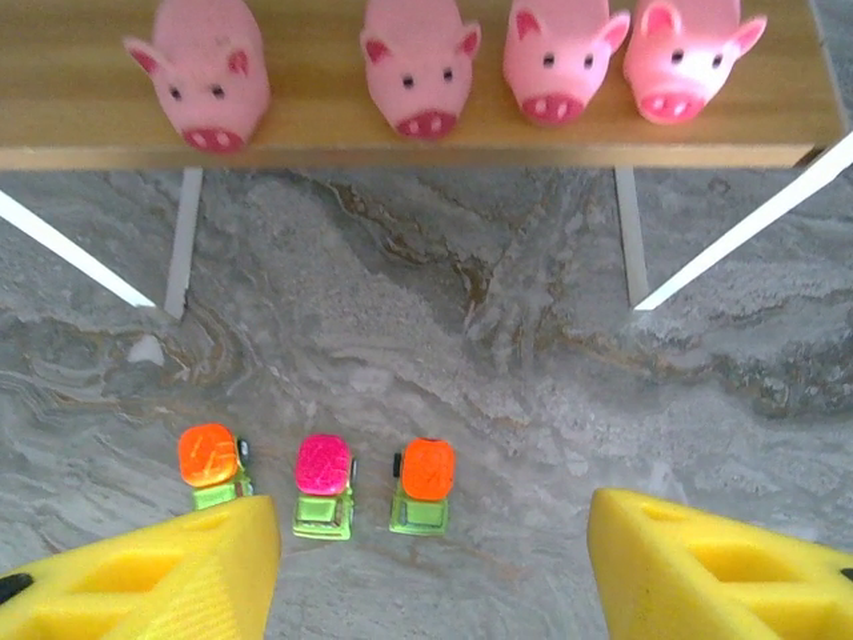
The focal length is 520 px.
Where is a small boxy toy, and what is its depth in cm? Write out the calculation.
Location: (327, 467)
Edge pixels: (323, 539), (326, 435)
Span in pixels = √((326 - 323)² + (539 - 435)²) = 104 px
Actual span ≈ 5.4 cm
Depth = focal length × actual span / span in pixels = 520 × 5.4 / 104 = 27.0 cm
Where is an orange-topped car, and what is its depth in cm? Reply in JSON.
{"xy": [211, 456], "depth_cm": 25.4}
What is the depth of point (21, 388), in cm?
29.8
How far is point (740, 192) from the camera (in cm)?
34.2
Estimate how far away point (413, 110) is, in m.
0.15
